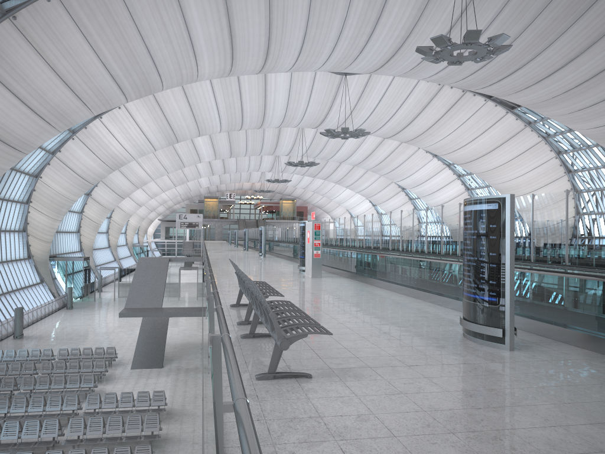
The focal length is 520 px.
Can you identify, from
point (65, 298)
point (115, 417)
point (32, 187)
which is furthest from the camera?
point (65, 298)

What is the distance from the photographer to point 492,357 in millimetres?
5902

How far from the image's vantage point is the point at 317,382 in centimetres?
485

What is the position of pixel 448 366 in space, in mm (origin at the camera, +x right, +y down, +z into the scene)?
(1530, 1462, 5505)

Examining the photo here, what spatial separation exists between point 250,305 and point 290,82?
3653 centimetres

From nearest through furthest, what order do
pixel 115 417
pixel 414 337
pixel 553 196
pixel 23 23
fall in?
pixel 414 337 < pixel 553 196 < pixel 115 417 < pixel 23 23

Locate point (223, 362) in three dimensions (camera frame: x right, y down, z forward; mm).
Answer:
(-842, 1436, 5549)

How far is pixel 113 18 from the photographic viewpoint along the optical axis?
76.4ft

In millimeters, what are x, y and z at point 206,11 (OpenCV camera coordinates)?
(-4509, -10114, 24607)

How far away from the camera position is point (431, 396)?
14.6ft

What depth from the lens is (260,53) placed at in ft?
94.6

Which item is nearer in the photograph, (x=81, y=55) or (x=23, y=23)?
(x=23, y=23)

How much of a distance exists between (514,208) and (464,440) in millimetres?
3566

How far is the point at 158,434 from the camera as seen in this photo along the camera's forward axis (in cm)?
1564

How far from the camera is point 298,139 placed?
63377 millimetres

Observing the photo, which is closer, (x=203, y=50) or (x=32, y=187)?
(x=203, y=50)

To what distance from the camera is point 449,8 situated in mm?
26698

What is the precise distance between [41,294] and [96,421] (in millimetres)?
31081

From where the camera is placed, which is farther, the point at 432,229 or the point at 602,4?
the point at 602,4

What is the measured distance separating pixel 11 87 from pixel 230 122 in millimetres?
23666

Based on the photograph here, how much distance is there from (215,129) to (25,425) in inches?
1403

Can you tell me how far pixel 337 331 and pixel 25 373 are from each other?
1936 centimetres

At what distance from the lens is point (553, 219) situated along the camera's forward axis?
9501mm
